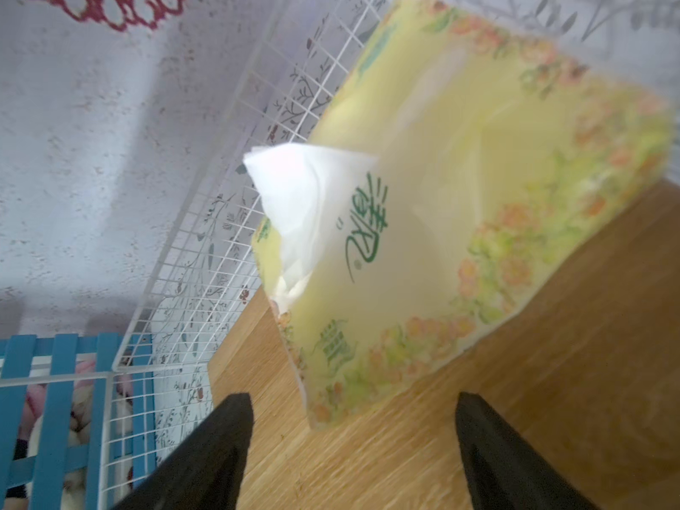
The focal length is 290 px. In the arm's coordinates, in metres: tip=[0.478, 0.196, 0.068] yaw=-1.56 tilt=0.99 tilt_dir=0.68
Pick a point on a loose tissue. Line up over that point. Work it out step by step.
Loose tissue: at (301, 207)
Going straight down, the gripper lands at: (357, 411)
Gap right in the picture ≈ -0.017 m
Gap up in the picture ≈ 0.069 m
Picture right, in the arm's axes = (cos(yaw), sin(yaw)) = (cos(-1.56), sin(-1.56)) = (0.011, -1.000)
Picture up, in the arm's axes = (-sin(yaw), cos(yaw)) = (1.000, 0.011)
Move = gap right · picture right + gap up · picture up = -0.017 · (0.011, -1.000) + 0.069 · (1.000, 0.011) = (0.069, 0.018) m
New position = tip + move = (0.478, 0.196) + (0.069, 0.018) = (0.547, 0.214) m
Length of the move = √(0.069² + 0.018²) = 0.071 m
Lined up to begin with (within 0.02 m)? 0.071 ≥ 0.02, so no
